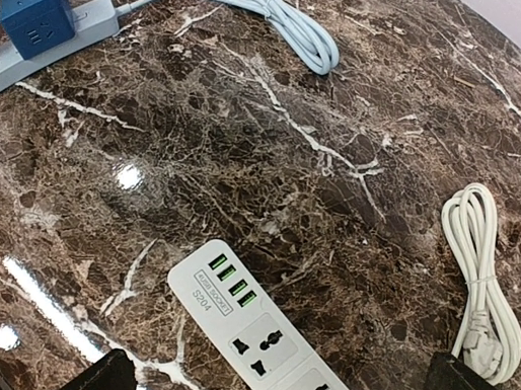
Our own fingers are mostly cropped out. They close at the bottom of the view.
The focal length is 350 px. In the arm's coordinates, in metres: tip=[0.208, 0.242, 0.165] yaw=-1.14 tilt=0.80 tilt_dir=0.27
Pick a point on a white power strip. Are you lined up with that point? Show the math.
White power strip: at (268, 353)
Going straight down, the gripper lands at: (251, 345)
Gap right in the image ≈ 0.011 m
Gap up in the image ≈ -0.005 m
Image right, in the arm's axes = (cos(yaw), sin(yaw)) = (cos(-1.14), sin(-1.14)) = (0.418, -0.909)
Image up, in the arm's axes = (-sin(yaw), cos(yaw)) = (0.909, 0.418)
Move = gap right · image right + gap up · image up = 0.011 · (0.418, -0.909) + (-0.005) · (0.909, 0.418) = (0.000, -0.012) m
New position = tip + move = (0.208, 0.242) + (0.000, -0.012) = (0.208, 0.230) m
Distance to move = √(0.000² + (-0.012)²) = 0.012 m
Lined up (within 0.02 m)? 0.012 < 0.02, so yes
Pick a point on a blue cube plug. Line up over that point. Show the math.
Blue cube plug: at (36, 16)
Going straight down, the gripper lands at: (251, 345)
Gap right in the image ≈ -0.203 m
Gap up in the image ≈ 0.245 m
Image right, in the arm's axes = (cos(yaw), sin(yaw)) = (cos(-1.14), sin(-1.14)) = (0.418, -0.909)
Image up, in the arm's axes = (-sin(yaw), cos(yaw)) = (0.909, 0.418)
Move = gap right · image right + gap up · image up = -0.203 · (0.418, -0.909) + 0.245 · (0.909, 0.418) = (0.138, 0.287) m
New position = tip + move = (0.208, 0.242) + (0.138, 0.287) = (0.346, 0.529) m
Distance to move = √(0.138² + 0.287²) = 0.318 m
Lined up before the move (within 0.02 m)? 0.318 ≥ 0.02, so no
